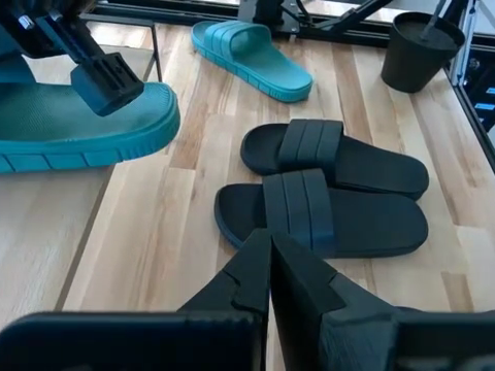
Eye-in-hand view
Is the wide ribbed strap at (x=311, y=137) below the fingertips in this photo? No.
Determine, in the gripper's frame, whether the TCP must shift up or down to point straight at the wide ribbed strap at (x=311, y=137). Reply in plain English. It's down.
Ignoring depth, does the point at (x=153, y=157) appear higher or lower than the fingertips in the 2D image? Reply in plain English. In the 2D image, the point at (x=153, y=157) appears higher than the fingertips.
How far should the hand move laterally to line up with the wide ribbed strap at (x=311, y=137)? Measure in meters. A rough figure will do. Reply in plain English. Best guess: 0.08 meters to the right.
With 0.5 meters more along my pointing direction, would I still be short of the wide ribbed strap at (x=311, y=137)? no
